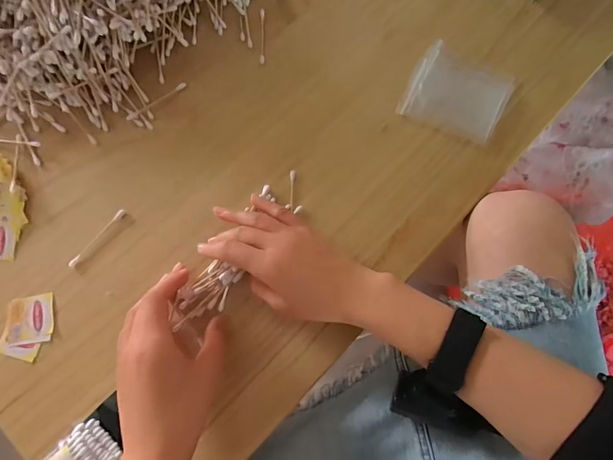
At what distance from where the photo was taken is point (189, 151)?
16.08 inches

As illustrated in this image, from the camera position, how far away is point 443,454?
0.31m

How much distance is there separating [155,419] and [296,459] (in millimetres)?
136

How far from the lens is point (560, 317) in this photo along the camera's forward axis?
28.3cm

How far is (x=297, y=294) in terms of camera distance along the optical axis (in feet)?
1.01

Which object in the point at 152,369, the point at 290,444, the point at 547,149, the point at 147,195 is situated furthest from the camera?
the point at 547,149

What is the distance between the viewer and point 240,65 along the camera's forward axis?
42.9 cm

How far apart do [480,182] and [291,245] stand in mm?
209

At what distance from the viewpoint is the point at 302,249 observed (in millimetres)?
316

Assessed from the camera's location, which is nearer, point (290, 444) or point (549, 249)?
point (549, 249)

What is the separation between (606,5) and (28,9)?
63.9 centimetres

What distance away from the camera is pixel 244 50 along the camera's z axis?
432mm

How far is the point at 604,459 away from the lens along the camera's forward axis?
0.750 feet

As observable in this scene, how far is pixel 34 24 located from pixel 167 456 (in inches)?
16.72

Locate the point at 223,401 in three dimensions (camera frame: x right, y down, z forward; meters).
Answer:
(-0.073, 0.154, 0.342)

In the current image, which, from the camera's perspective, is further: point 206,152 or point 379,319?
point 206,152

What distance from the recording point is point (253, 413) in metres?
0.34

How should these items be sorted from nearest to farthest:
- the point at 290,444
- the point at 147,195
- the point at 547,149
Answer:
the point at 290,444, the point at 147,195, the point at 547,149

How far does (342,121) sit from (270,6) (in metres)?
0.17

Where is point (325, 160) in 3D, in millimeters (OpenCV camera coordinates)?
(22, -74, 393)

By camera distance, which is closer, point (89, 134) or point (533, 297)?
point (533, 297)

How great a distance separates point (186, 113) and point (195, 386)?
0.918 feet

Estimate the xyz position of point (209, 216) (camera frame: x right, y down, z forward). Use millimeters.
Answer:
(-97, -14, 387)
